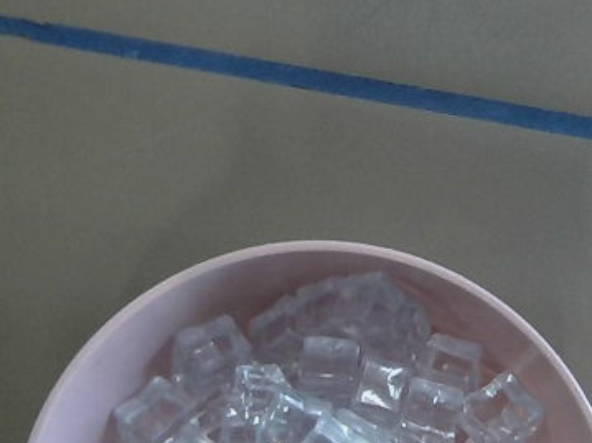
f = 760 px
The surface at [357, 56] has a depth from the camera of 0.356 m.
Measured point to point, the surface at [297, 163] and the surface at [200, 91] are 0.056 m apart.
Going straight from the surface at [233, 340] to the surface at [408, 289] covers 0.076 m.
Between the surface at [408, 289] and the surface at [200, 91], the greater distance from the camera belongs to the surface at [200, 91].
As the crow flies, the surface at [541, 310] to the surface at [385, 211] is 0.085 m.
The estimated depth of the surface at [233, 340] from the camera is 0.310 m.
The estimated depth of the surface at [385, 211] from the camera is 0.349 m.
